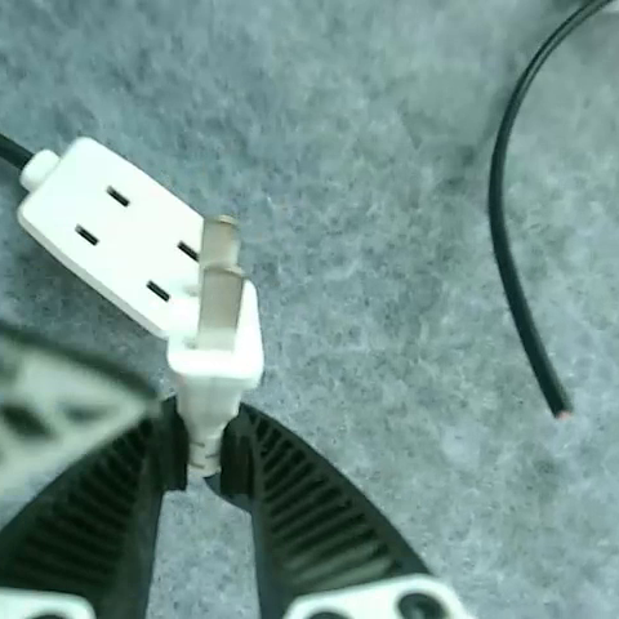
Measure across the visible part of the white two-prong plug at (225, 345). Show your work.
Actual span ≈ 1.7 cm
Endpoints: (168, 350), (260, 343)
Span in pixels = √((260 - 168)² + (350 - 343)²) = 92 px
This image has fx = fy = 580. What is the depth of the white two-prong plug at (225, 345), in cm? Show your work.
Distance = focal length × actual span / span in pixels = 580 × 1.7 / 92 = 10.7 cm
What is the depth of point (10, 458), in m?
0.155
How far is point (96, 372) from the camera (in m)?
0.156
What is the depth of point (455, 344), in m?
0.162
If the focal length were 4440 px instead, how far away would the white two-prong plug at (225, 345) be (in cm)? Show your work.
Distance = focal length × actual span / span in pixels = 4440 × 1.7 / 92 = 82.0 cm
